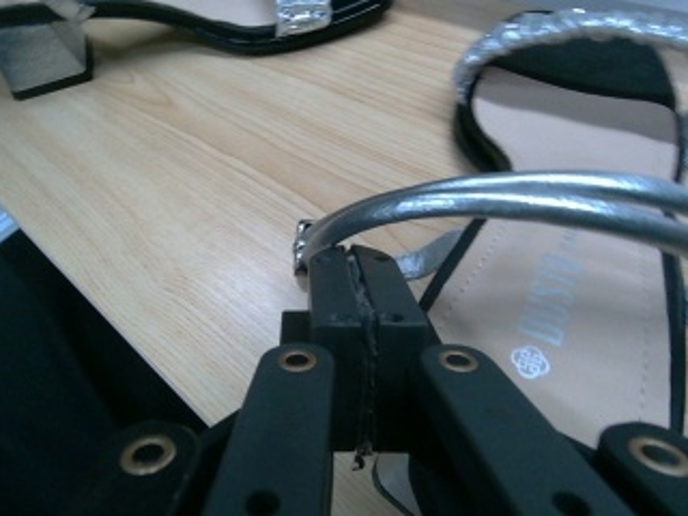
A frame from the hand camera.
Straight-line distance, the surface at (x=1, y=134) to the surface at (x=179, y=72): 0.105 metres.
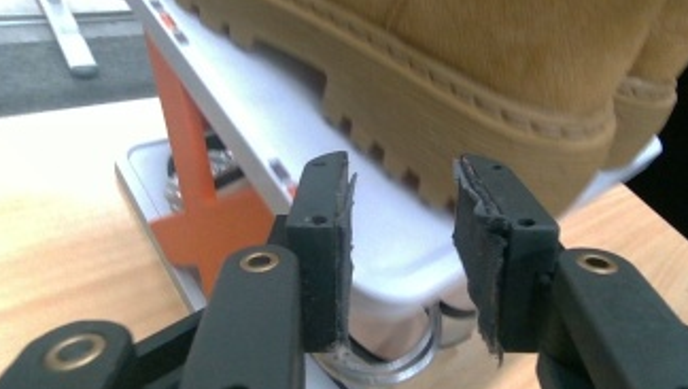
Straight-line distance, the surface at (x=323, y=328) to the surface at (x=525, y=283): 0.038 metres.
